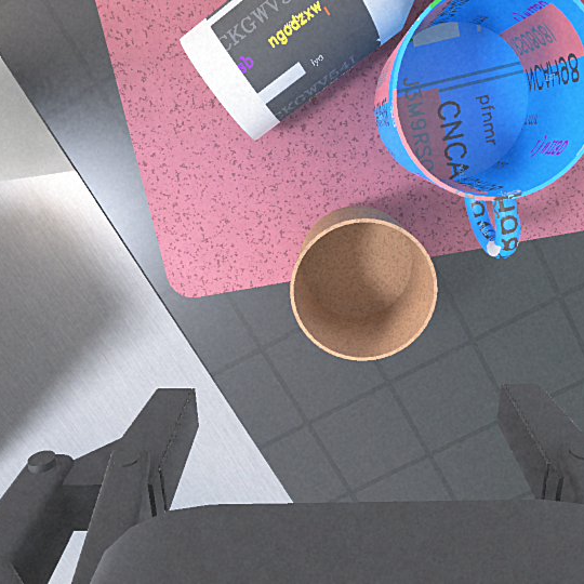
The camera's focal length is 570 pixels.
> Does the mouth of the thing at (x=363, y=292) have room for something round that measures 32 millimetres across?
yep
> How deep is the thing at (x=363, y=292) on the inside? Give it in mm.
59 millimetres
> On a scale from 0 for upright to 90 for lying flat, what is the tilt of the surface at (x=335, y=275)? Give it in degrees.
90 degrees
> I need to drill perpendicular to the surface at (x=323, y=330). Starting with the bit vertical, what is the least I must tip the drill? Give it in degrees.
89 degrees
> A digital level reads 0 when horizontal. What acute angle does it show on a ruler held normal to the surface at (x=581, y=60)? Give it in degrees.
0 degrees
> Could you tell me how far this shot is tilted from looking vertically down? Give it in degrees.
16 degrees
